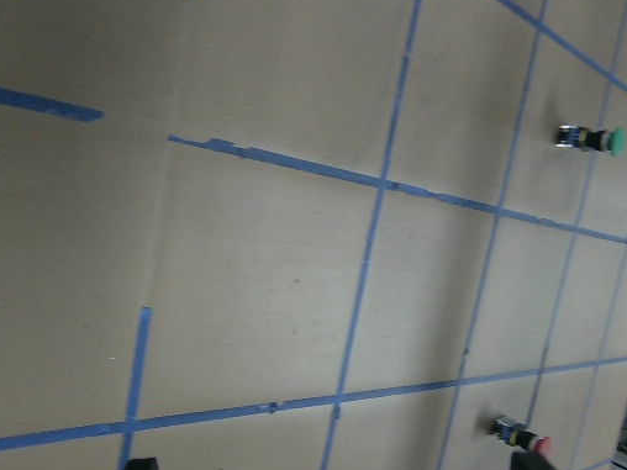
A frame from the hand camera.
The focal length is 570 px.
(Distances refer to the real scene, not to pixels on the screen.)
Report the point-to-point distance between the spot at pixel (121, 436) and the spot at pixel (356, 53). 40.2cm
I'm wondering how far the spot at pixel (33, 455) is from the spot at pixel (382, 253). 38.9cm
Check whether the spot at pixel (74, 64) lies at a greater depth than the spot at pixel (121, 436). no
